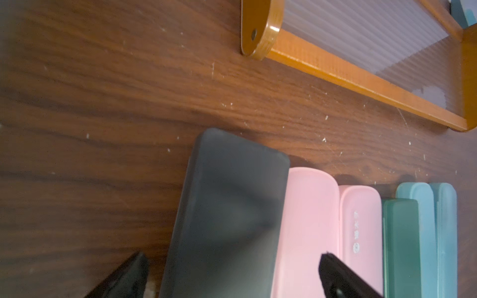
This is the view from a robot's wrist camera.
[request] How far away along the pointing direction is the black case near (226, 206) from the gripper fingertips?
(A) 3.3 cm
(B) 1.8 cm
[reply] (B) 1.8 cm
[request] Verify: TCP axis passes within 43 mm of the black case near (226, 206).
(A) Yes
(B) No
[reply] (A) Yes
